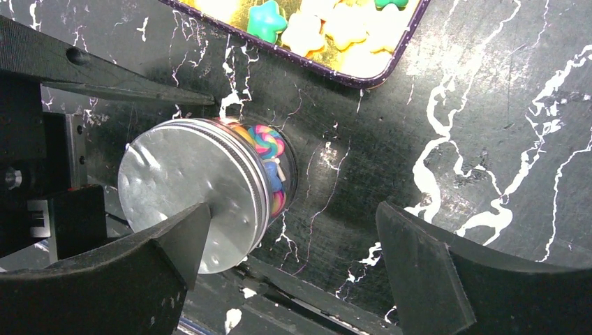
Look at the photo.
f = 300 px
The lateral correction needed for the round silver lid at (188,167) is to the left.
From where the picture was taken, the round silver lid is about fifteen centimetres away.
